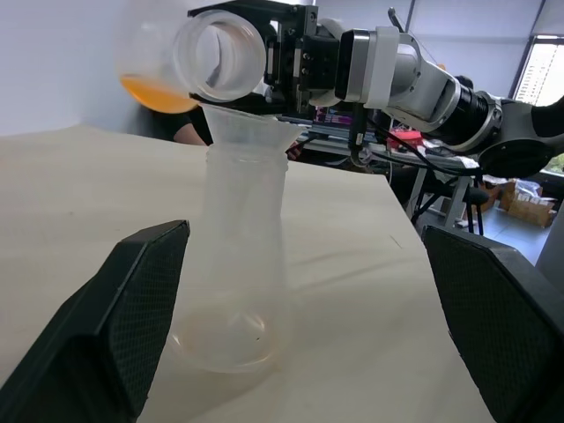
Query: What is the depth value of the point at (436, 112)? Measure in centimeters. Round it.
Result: 31
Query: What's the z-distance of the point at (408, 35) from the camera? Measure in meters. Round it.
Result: 0.27
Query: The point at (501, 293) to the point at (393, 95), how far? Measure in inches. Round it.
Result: 10
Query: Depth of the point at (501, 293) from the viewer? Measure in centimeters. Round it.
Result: 7
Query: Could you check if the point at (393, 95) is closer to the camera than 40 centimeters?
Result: Yes
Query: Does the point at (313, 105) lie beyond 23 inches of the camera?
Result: No
